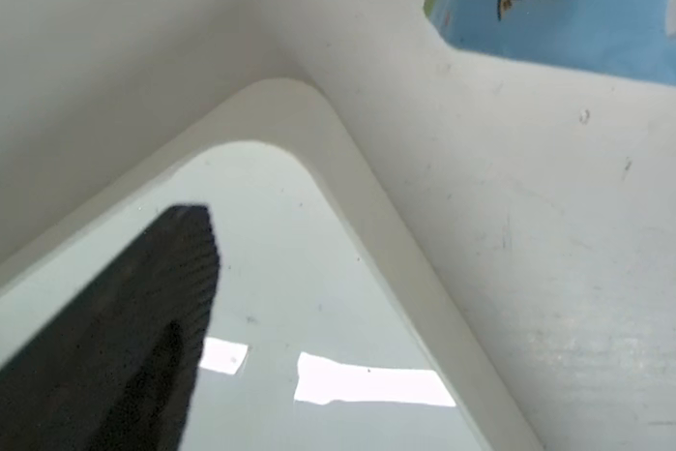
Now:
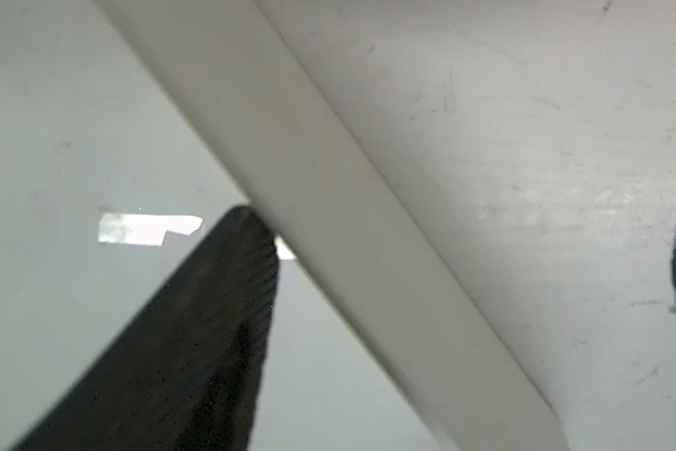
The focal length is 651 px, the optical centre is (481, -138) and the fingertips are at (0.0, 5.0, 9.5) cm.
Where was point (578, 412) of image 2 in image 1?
out of view
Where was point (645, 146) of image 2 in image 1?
[659, 284]
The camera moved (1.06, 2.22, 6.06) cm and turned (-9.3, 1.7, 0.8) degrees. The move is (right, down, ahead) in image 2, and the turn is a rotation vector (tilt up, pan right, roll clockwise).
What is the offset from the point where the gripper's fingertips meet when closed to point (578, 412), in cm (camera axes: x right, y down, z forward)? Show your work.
Same point in image 1: out of view, so can't triangulate
Depth by eye: about 16.5 cm
Right of the camera: about 2.5 cm
Down from the camera: about 13.1 cm
From the fingertips = (right, down, depth) - fingertips = (2.5, 13.1, 16.5) - (0.0, 5.0, 9.5) = (2.5, 8.1, 7.0) cm
If I closed now, would that point be between the fingertips? no
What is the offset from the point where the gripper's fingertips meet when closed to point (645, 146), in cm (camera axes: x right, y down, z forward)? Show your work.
Same point in image 1: (659, 284)
Lens distortion: small, but non-square pixels can throw off triangulation
Depth by eye: about 16.4 cm
Right of the camera: about 4.1 cm
Down from the camera: about 6.7 cm
From the fingertips = (right, down, depth) - fingertips = (4.1, 6.7, 16.4) - (0.0, 5.0, 9.5) = (4.1, 1.7, 6.9) cm
If I closed now, would that point be between the fingertips? no
